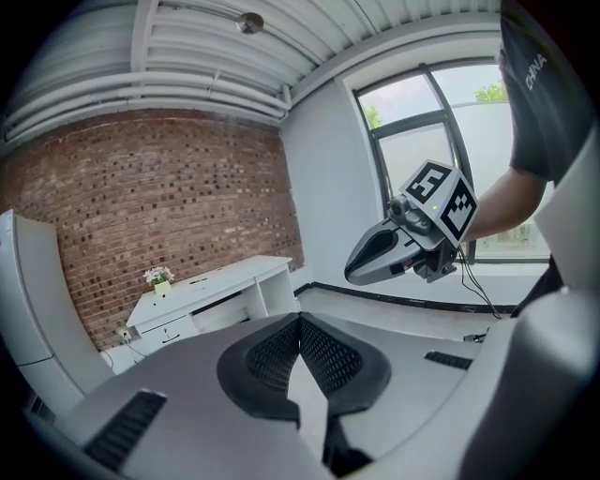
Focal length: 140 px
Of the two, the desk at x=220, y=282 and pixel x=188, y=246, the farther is pixel x=188, y=246.
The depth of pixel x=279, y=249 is 1.9 m.
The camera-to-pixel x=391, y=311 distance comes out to 1.3 m.
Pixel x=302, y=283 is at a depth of 2.2 m.
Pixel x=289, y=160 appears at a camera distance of 2.0 m.
